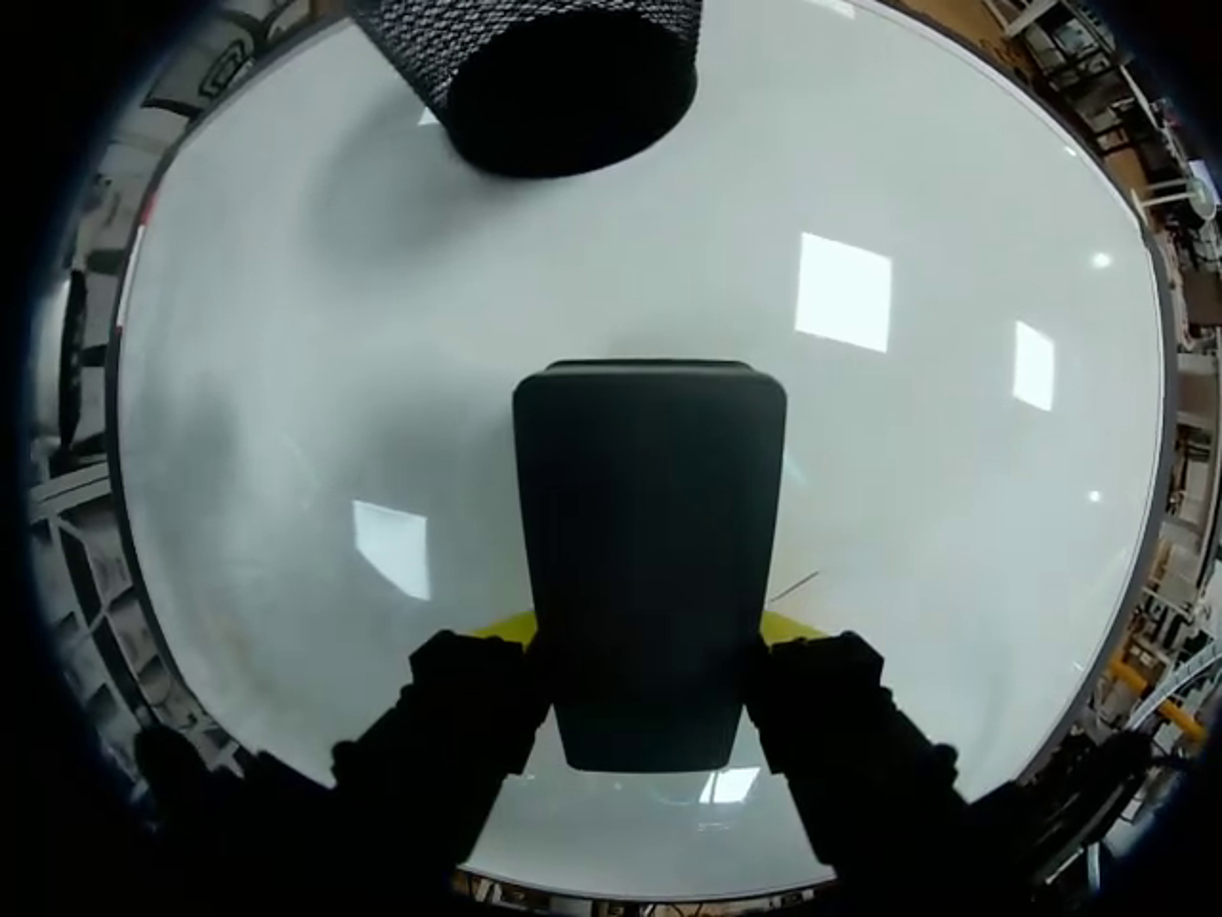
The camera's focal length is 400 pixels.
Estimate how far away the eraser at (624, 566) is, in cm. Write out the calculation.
Physical size ≈ 4.9 cm
Edges: (529, 566), (768, 566)
Size in the image = 768 - 529 = 239 px
Depth = focal length · physical size / size in the image = 400 · 4.9 / 239 = 8.2 cm
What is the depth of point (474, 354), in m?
0.102
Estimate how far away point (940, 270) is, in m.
0.093
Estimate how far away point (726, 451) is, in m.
0.071
